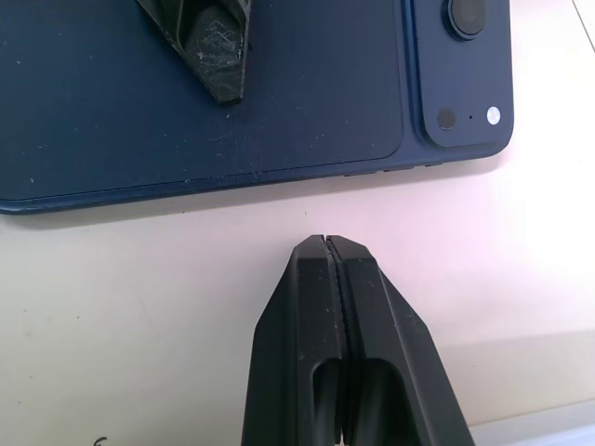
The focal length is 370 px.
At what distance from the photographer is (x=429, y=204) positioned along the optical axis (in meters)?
0.123

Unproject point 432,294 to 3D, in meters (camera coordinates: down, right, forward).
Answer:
(0.024, 0.047, 0.122)

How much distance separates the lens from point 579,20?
0.482 feet

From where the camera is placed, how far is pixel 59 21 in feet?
0.275

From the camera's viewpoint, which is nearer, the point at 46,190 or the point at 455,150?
the point at 46,190

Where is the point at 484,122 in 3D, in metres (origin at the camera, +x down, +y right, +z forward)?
(-0.032, 0.061, 0.116)

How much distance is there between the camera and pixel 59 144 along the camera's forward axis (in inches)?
3.35

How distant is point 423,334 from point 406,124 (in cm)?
6.8

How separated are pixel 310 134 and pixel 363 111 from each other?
0.71 inches

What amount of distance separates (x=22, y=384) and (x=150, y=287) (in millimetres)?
38

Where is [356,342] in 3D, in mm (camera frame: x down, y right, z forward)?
(20, 11, 60)

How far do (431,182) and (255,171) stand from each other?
0.063 meters

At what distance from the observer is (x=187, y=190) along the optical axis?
98mm

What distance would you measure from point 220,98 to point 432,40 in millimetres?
68

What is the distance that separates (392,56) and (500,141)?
0.046 meters

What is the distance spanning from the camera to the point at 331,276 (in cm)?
7.3

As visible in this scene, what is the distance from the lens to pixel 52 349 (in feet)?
0.307

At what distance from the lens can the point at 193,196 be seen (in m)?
0.099

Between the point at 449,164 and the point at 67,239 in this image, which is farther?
the point at 449,164

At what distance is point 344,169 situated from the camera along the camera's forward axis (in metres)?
0.104

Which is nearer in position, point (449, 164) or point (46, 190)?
point (46, 190)
